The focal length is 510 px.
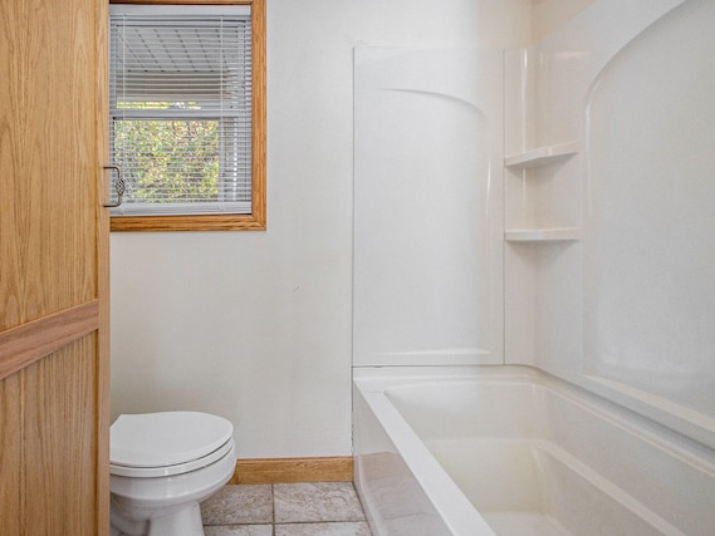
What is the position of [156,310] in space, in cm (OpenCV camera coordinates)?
(-88, 19, 220)

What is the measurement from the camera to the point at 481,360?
233 cm

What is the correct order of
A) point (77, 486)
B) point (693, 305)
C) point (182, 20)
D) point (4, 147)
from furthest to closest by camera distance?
point (182, 20) > point (693, 305) > point (77, 486) > point (4, 147)

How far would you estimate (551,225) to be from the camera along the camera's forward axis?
2.16 meters

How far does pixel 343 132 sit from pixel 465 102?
0.57m

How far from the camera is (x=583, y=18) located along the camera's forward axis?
1.90 meters

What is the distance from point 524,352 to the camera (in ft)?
7.68

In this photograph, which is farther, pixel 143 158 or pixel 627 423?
pixel 143 158

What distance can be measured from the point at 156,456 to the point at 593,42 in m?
2.02

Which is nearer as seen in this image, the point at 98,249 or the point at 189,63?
the point at 98,249

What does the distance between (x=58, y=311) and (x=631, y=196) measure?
5.33 ft

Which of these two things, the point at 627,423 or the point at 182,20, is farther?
the point at 182,20

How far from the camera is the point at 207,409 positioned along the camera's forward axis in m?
2.24

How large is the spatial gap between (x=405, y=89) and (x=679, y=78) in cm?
111

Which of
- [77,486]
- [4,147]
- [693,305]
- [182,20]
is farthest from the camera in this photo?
[182,20]

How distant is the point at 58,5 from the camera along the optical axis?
0.91m

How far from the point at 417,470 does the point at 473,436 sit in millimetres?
856

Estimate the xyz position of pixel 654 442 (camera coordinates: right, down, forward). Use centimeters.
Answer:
(86, 51, 150)

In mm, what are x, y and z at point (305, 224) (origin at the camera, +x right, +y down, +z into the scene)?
(-230, -196, 2264)

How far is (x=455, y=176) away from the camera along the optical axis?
7.60 feet

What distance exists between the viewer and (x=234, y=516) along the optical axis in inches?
77.6

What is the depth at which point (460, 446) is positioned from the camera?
83.1 inches

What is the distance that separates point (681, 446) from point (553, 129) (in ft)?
4.20
